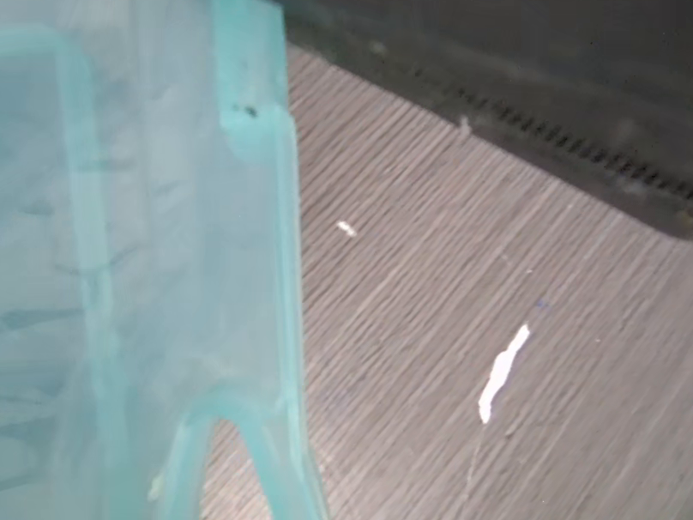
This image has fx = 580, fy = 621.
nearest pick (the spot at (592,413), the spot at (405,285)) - The spot at (405,285)
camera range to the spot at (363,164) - 17.3cm
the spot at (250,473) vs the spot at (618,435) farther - The spot at (618,435)
